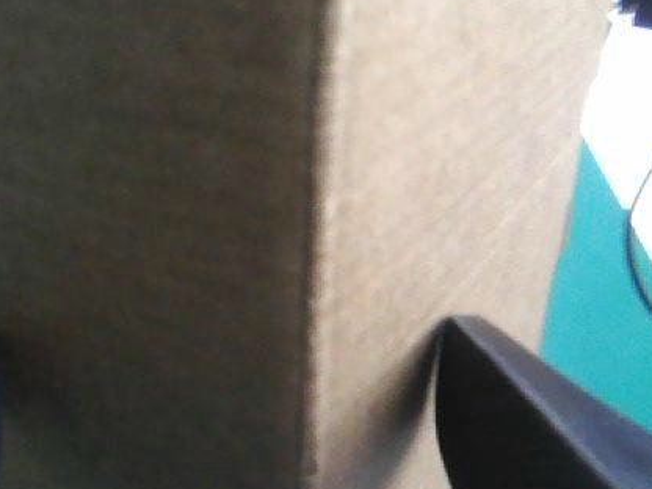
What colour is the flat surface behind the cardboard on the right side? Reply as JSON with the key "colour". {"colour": "teal"}
What's the left-right separation from the fingertips to the box at pixel [190, 71]? left 0.4 centimetres
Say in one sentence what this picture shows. It is a blurry close-up of the corner of what looks like a cardboard box, with a dark gripper finger beside it.
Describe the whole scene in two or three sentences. A brown cardboard surface with a vertical edge fills most of the view, very close to the camera and blurry. A dark gripper finger reaches in from the lower right. Behind it on the right are a teal surface, a bright white area and a thin dark cable-like curve.
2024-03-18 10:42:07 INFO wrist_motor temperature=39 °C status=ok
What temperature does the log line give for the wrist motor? The wrist motor temperature is 39 °C.
